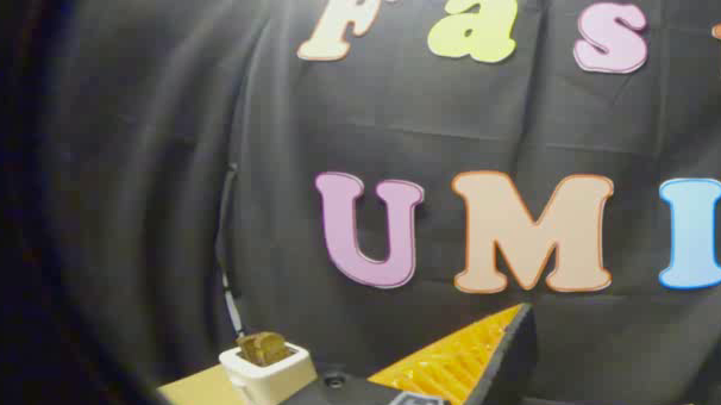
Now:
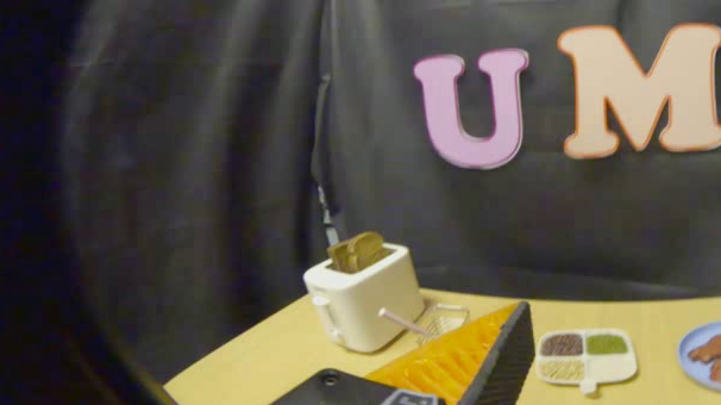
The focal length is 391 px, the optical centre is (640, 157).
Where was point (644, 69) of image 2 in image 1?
[533, 216]
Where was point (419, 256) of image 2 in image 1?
[318, 360]
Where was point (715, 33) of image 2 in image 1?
[605, 184]
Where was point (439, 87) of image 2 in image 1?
[338, 205]
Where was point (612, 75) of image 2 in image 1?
[502, 220]
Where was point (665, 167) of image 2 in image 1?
[552, 304]
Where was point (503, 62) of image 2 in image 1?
[400, 193]
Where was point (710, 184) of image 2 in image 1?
[596, 319]
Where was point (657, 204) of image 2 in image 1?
[544, 340]
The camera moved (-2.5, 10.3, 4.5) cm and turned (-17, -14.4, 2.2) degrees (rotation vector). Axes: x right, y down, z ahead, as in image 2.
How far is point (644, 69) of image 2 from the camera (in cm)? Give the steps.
Same point in image 1: (533, 216)
Lens distortion: too large to triangulate
Depth ≈ 79.7 cm
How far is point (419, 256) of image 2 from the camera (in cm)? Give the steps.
Same point in image 1: (318, 360)
Lens distortion: too large to triangulate
Depth ≈ 94.5 cm
